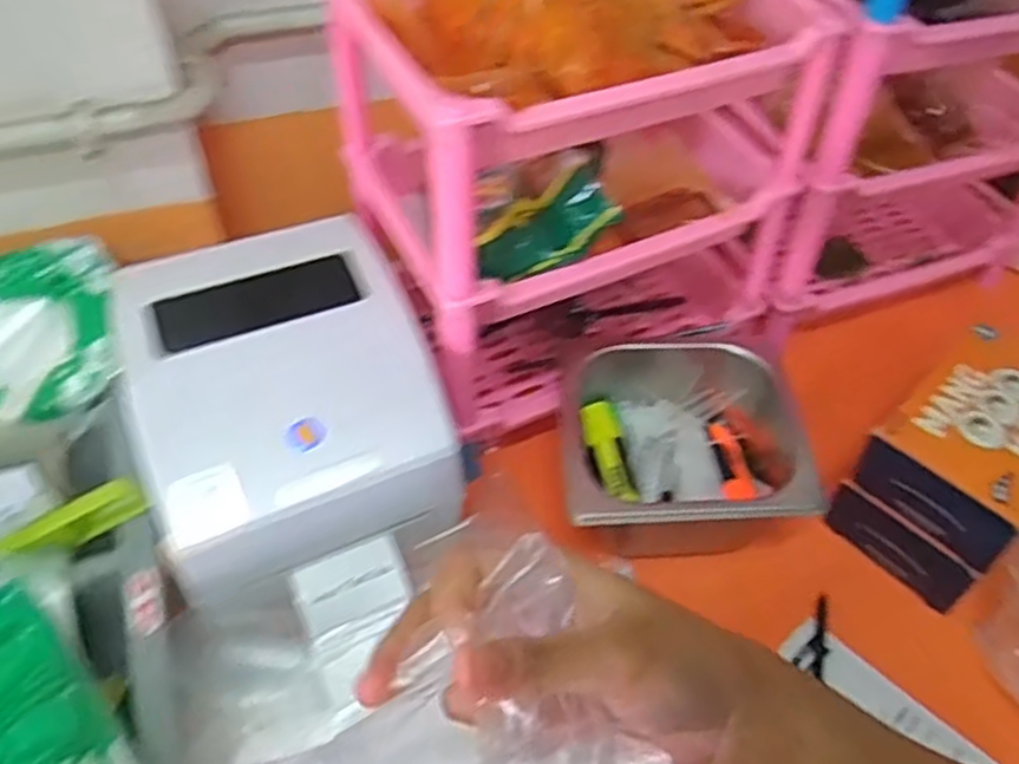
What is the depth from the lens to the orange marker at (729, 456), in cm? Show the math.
Opposite edges: (720, 420), (742, 501)
True size across the line of sight ≈ 6.7 cm
Apparent size = sqrt((742 - 720)^2 + (501 - 420)^2) = 84 px
Focal length ≈ 850 px
Distance = focal length * true size / apparent size = 850 * 6.7 / 84 = 67.8 cm
